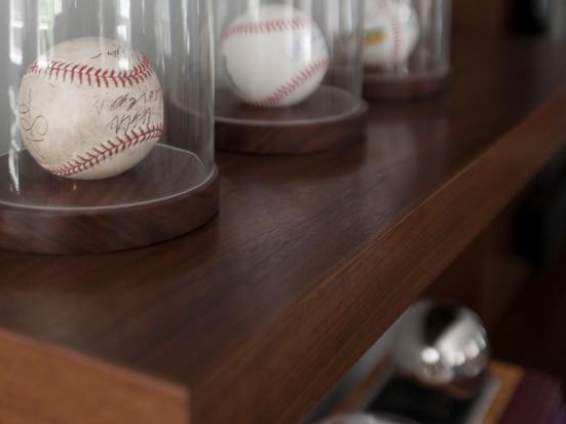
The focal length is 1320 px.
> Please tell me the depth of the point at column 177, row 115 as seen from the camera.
73.1 cm
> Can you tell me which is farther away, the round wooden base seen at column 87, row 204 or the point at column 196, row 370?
The round wooden base seen at column 87, row 204
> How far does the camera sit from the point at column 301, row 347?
59.4 cm
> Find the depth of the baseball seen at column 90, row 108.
65.9 cm
